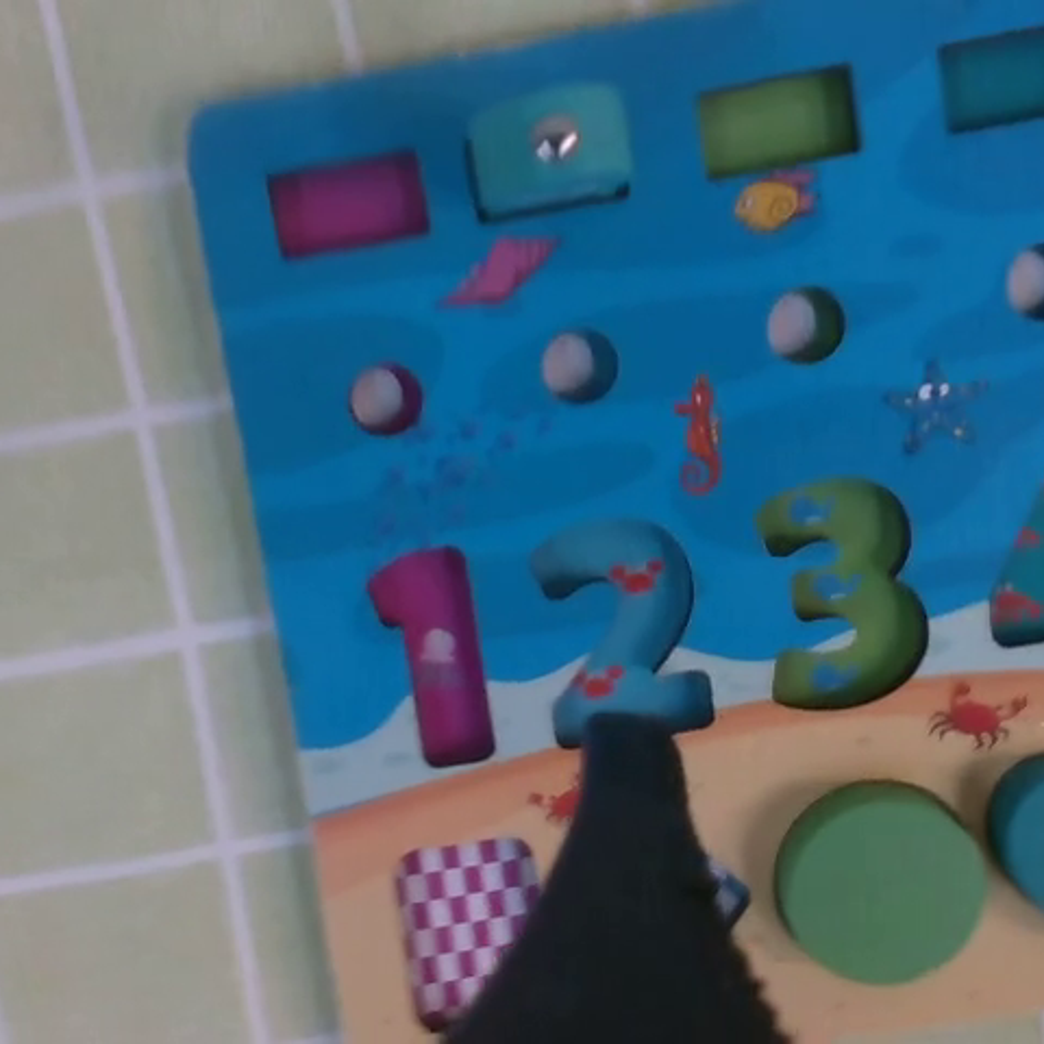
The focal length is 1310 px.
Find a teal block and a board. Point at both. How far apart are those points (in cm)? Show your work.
Teal block: at (514, 183), depth ~ 20.9 cm
Board: at (703, 370), depth ~ 21.2 cm
Offset across the image ~ 4.2 cm
Depth offset = 21.2 - 20.9 = 0.3 cm
Distance = sqrt(offset across the image**2 + depth offset**2) = sqrt(4.2**2 + 0.3**2) = 4.2 cm
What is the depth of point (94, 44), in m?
0.216
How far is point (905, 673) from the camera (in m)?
0.217
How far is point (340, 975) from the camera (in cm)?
22.4
